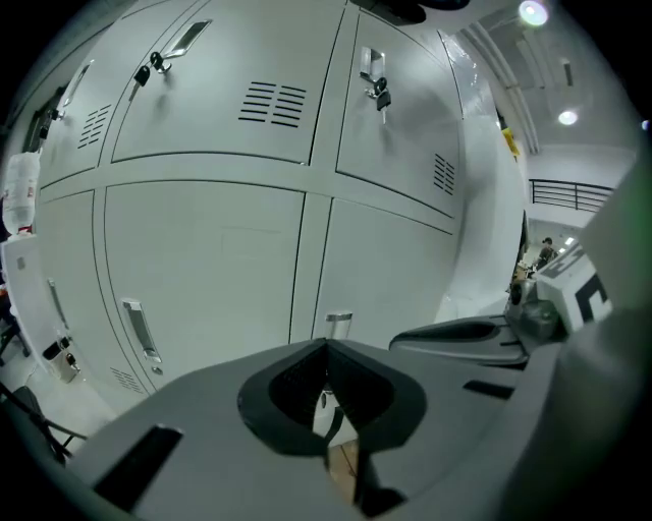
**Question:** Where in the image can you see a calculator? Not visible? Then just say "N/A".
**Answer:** N/A

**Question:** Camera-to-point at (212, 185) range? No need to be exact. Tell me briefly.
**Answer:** 5 inches, roughly.

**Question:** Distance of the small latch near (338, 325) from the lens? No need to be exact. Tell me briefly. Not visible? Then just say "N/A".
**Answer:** Roughly 9 inches.

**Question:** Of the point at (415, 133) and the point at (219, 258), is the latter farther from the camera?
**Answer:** no

